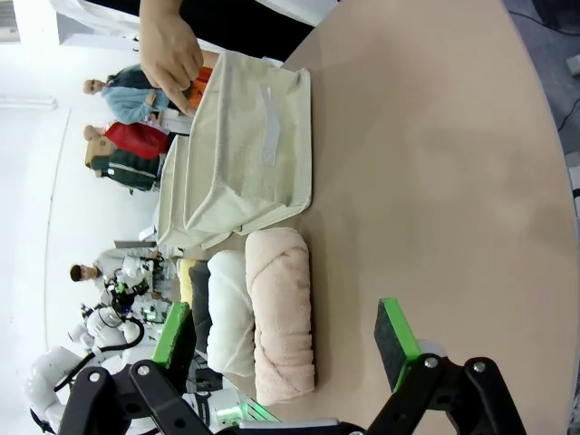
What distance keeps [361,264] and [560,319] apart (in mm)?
207

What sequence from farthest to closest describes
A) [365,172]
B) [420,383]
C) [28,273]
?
[28,273] → [365,172] → [420,383]

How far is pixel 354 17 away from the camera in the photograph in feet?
1.198

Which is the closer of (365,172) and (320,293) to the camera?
(365,172)

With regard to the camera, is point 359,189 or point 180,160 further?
point 180,160

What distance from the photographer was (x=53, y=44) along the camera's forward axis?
2670 millimetres

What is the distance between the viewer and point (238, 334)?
518mm

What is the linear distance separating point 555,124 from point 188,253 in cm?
113.7

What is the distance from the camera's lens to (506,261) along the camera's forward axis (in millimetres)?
195

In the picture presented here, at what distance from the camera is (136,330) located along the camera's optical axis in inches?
41.55

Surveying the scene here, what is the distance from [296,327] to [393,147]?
0.748ft

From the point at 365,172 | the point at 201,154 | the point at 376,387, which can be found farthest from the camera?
the point at 201,154

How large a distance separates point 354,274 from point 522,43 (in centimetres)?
27.3

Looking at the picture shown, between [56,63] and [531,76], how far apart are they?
4559 millimetres

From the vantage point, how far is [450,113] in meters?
0.241

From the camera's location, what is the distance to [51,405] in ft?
2.411

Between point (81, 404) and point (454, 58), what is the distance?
32.6 centimetres

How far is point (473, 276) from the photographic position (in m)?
0.218

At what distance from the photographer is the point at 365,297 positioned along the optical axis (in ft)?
1.055

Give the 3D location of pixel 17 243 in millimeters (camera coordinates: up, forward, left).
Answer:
(-262, 3395, 3758)

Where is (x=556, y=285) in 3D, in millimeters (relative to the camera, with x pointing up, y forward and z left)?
(-39, 157, -169)

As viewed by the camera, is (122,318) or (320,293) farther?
(122,318)

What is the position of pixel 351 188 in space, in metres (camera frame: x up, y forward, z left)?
(0.040, 0.357, -0.067)
